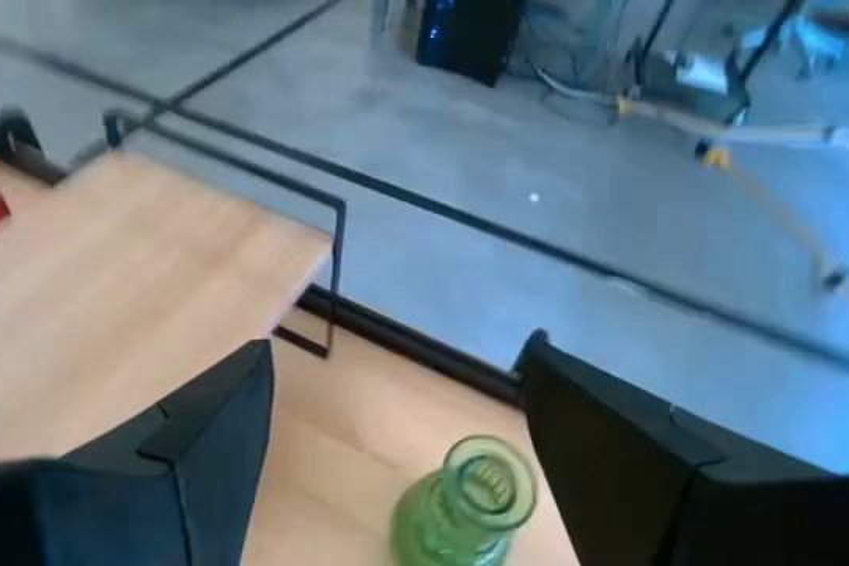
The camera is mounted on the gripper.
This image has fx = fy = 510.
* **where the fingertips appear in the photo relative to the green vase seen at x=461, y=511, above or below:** Above.
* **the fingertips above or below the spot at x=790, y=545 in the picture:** Above.
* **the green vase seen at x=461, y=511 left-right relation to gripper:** Right.
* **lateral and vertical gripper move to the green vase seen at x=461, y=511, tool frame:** Right by 47 millimetres; down by 155 millimetres.
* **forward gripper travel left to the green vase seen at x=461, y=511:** 113 millimetres.
